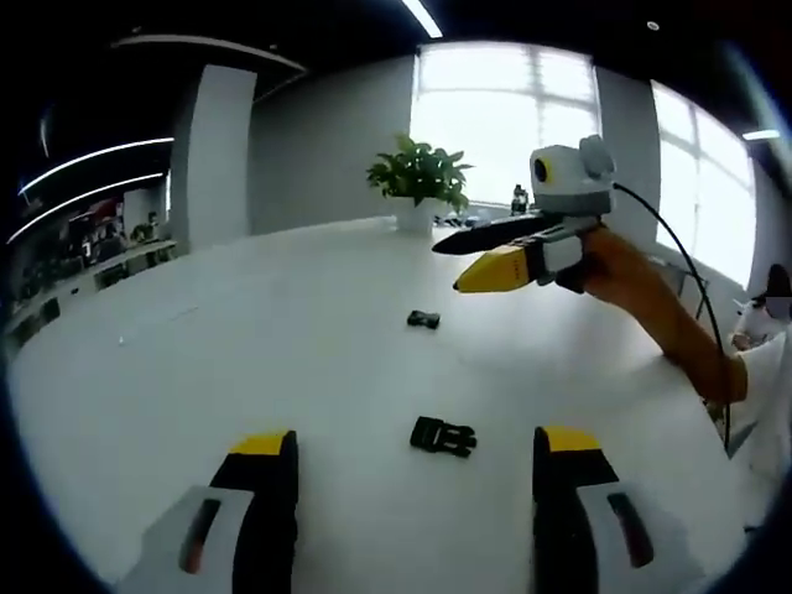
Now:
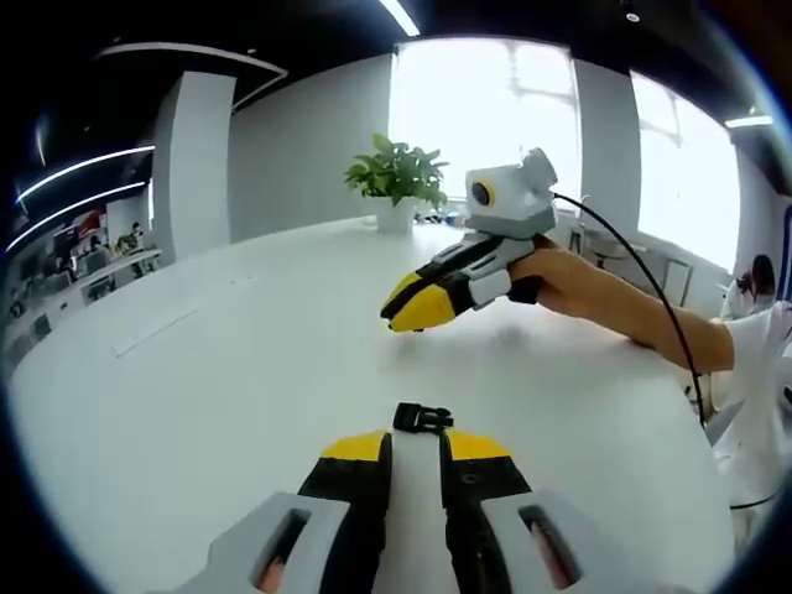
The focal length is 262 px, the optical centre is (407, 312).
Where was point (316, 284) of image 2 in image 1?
[332, 281]
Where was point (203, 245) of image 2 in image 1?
[220, 239]
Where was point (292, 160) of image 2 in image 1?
[312, 158]
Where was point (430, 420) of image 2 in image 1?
[451, 438]
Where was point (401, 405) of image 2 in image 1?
[421, 419]
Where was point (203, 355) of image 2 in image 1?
[208, 350]
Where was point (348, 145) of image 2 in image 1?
[367, 145]
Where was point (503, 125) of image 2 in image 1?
[524, 130]
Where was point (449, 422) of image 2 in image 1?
[472, 442]
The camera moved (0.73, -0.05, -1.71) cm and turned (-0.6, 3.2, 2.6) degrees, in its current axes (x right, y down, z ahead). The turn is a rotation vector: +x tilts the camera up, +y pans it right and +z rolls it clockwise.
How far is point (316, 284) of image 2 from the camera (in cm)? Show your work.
In image 1: (332, 281)
Lens distortion: small
Corrected for the turn = (332, 281) rotated by (0.6, -3.2, -2.6) degrees = (314, 281)
Disparity in y = 281 − 284 = -3 px, too small to triangulate
Depth by eye ≈ 35.8 cm
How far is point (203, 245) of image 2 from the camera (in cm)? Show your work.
In image 1: (220, 239)
Lens distortion: too large to triangulate
Depth by eye ≈ 189.4 cm
